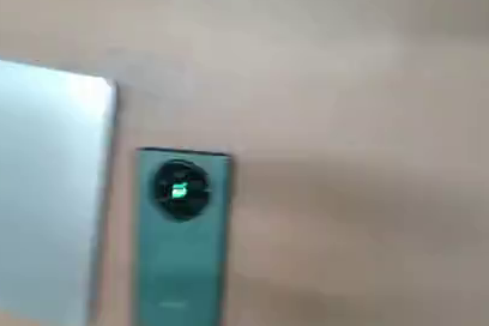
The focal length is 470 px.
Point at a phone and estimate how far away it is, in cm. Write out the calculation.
Position in the image: (183, 186)
Endpoints: (136, 243), (225, 249)
Size in the image = √((225 − 136)² + (249 − 243)²) = 89 px
Real size ≈ 7.1 cm
Depth = focal length × real size ÷ size in the image = 470 × 7.1 ÷ 89 = 37.5 cm
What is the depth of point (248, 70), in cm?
32.6
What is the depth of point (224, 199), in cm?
34.2
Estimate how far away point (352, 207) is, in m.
0.34
